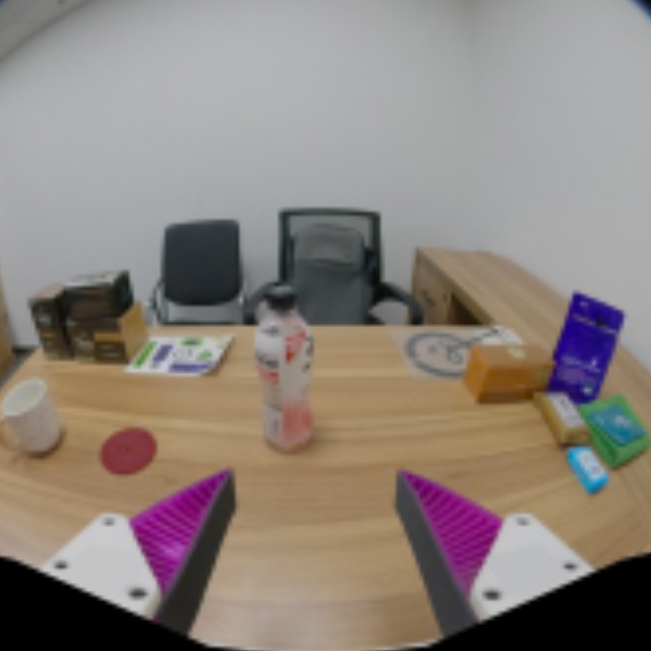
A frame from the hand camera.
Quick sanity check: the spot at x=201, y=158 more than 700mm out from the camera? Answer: Yes
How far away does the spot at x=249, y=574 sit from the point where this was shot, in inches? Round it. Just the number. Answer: 10
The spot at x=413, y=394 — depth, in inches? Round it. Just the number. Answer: 21
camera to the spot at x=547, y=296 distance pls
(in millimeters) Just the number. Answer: 1017
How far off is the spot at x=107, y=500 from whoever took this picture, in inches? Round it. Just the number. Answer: 12
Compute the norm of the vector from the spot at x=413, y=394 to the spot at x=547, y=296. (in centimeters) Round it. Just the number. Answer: 82
